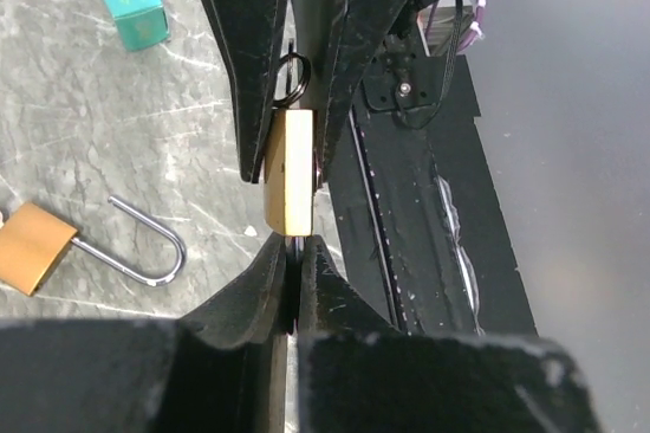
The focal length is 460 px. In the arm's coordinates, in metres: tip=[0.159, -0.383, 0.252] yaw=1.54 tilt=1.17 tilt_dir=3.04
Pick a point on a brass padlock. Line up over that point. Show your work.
Brass padlock: at (28, 246)
Going straight down, the gripper lands at: (301, 244)
Offset right in the picture ≈ -0.176 m
Offset up in the picture ≈ 0.029 m
Picture right, in the arm's axes = (cos(yaw), sin(yaw)) = (cos(1.54), sin(1.54)) = (0.031, 1.000)
Picture up, in the arm's axes = (-sin(yaw), cos(yaw)) = (-1.000, 0.031)
Move = offset right × picture right + offset up × picture up = -0.176 × (0.031, 1.000) + 0.029 × (-1.000, 0.031) = (-0.034, -0.175) m
Goal = tip + move = (0.159, -0.383) + (-0.034, -0.175) = (0.125, -0.558) m
Distance to move = √((-0.034)² + (-0.175)²) = 0.178 m
Lined up already (within 0.02 m)? 0.178 ≥ 0.02, so no
